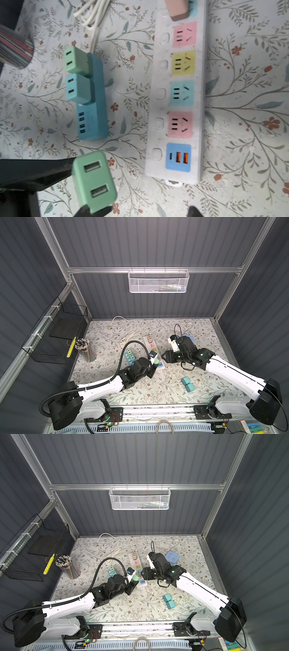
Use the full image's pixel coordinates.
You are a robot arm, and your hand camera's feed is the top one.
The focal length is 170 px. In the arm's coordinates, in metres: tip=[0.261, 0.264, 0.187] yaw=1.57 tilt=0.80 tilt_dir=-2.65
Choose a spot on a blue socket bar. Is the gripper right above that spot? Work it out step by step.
Blue socket bar: pixel (92, 106)
Where the gripper would land: (186, 181)
Error right in the image ≈ -0.162 m
Error up in the image ≈ 0.116 m
Image right, in the arm's axes = (cos(yaw), sin(yaw)) = (cos(1.57), sin(1.57)) = (0.001, 1.000)
Image up, in the arm's axes = (-sin(yaw), cos(yaw)) = (-1.000, 0.001)
Move = error right × image right + error up × image up = -0.162 × (0.001, 1.000) + 0.116 × (-1.000, 0.001) = (-0.116, -0.162) m
Target = tip + move = (0.261, 0.264) + (-0.116, -0.162) = (0.145, 0.102) m
Distance to move = √((-0.116)² + (-0.162)²) = 0.199 m
Lined up (within 0.02 m)? 0.199 ≥ 0.02, so no
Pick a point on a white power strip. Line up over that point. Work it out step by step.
White power strip: pixel (202, 74)
Where the gripper would land: (186, 181)
Error right in the image ≈ 0.031 m
Error up in the image ≈ 0.133 m
Image right, in the arm's axes = (cos(yaw), sin(yaw)) = (cos(1.57), sin(1.57)) = (0.001, 1.000)
Image up, in the arm's axes = (-sin(yaw), cos(yaw)) = (-1.000, 0.001)
Move = error right × image right + error up × image up = 0.031 × (0.001, 1.000) + 0.133 × (-1.000, 0.001) = (-0.133, 0.031) m
Target = tip + move = (0.261, 0.264) + (-0.133, 0.031) = (0.128, 0.295) m
Distance to move = √((-0.133)² + 0.031²) = 0.137 m
Already lined up (within 0.02 m)? 0.137 ≥ 0.02, so no
